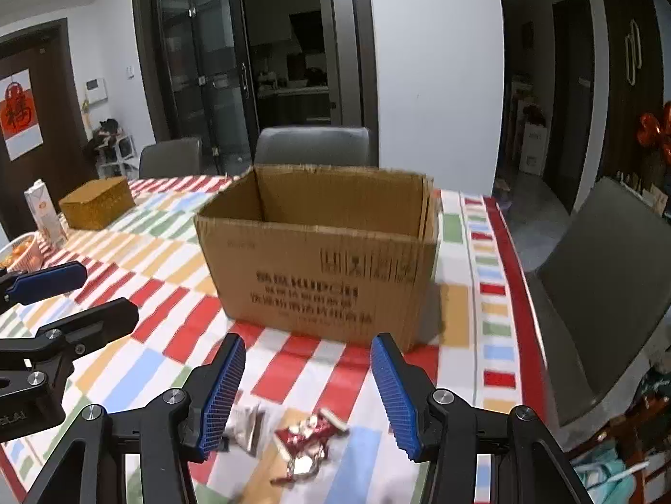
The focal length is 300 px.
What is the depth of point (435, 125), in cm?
116.1
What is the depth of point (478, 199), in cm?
57.3
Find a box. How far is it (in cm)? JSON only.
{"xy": [328, 252], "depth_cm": 24.3}
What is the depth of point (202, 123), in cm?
174.4
